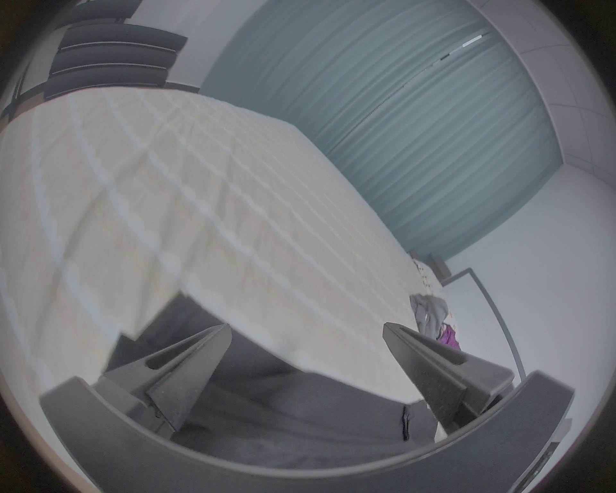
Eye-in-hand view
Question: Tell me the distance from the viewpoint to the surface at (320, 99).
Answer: 110.5 cm

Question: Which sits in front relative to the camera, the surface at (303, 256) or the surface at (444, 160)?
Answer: The surface at (303, 256)

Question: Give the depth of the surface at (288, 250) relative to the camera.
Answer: 25.9 cm

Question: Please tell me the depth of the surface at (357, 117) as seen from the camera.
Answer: 111.3 cm

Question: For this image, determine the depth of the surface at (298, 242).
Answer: 28.9 cm

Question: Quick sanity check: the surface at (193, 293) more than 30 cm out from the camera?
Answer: No

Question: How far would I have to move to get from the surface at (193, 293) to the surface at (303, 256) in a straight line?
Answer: 17.9 cm

